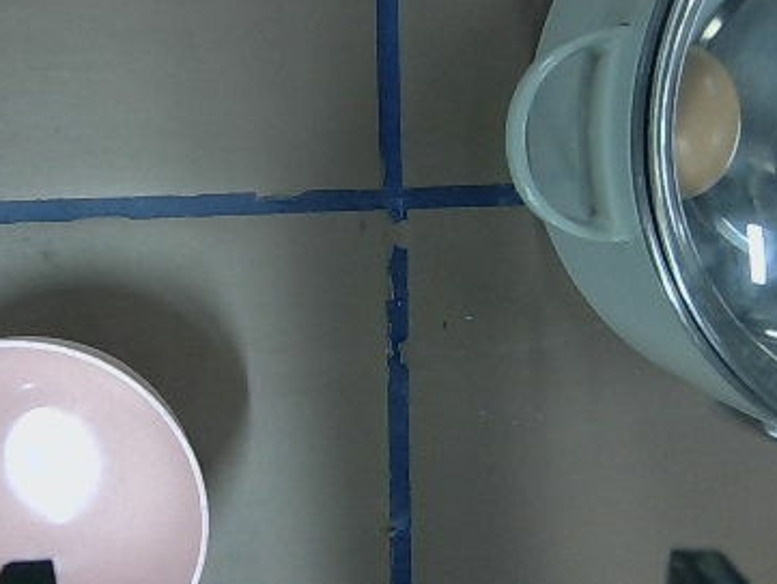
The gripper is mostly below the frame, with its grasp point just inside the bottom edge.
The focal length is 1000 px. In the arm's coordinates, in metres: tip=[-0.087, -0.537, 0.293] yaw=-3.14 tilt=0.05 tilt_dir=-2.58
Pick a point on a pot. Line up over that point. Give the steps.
Pot: pixel (732, 128)
Spot straight below the gripper: (282, 292)
Error right in the picture ≈ 0.172 m
Error up in the picture ≈ 0.071 m
Picture right, in the arm's axes = (cos(yaw), sin(yaw)) = (cos(-3.14), sin(-3.14)) = (-1.000, -0.002)
Picture up, in the arm's axes = (-sin(yaw), cos(yaw)) = (0.002, -1.000)
Move = error right × picture right + error up × picture up = 0.172 × (-1.000, -0.002) + 0.071 × (0.002, -1.000) = (-0.172, -0.071) m
New position = tip + move = (-0.087, -0.537) + (-0.172, -0.071) = (-0.259, -0.608) m
Distance to move = √((-0.172)² + (-0.071)²) = 0.186 m
Lined up to begin with (within 0.02 m)? 0.186 ≥ 0.02, so no
